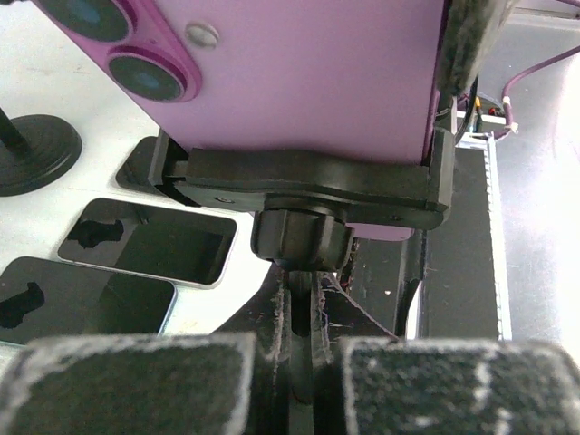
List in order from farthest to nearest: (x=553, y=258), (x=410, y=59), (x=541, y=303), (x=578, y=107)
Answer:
(x=578, y=107), (x=553, y=258), (x=541, y=303), (x=410, y=59)

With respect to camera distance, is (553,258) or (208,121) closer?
(208,121)

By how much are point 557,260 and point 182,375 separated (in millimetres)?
381

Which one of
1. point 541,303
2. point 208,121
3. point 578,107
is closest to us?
point 208,121

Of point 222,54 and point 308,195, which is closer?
point 222,54

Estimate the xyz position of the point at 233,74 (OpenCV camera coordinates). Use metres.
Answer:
(-0.011, -0.028, 0.076)

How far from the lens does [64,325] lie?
12.04 inches

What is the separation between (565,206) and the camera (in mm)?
361

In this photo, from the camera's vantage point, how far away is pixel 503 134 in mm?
424

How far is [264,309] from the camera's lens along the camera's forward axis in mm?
94

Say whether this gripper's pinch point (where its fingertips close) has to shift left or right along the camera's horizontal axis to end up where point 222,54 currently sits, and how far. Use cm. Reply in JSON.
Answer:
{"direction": "left", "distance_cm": 1.8}

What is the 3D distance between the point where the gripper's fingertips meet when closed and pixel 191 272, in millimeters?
207

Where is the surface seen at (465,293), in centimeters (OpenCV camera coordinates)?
(14.3, 6.2, 31.0)

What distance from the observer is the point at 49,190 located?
0.402m

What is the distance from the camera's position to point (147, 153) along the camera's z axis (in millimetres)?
423

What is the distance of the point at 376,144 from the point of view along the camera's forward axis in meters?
0.089

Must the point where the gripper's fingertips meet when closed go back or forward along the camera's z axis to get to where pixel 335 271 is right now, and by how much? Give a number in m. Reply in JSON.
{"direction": "back", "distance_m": 0.039}

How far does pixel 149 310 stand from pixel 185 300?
1.08 inches

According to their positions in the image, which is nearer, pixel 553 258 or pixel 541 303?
pixel 541 303

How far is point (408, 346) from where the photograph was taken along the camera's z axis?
3.3 centimetres

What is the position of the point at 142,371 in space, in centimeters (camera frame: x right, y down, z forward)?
(-1.2, 1.3, 3.3)

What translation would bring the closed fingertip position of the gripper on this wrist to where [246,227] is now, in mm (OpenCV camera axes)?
(-46, -8, 214)

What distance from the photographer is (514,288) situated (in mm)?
311

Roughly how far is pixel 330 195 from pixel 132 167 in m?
0.363

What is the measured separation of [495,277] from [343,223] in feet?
0.875

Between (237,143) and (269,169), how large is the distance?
1.1 centimetres
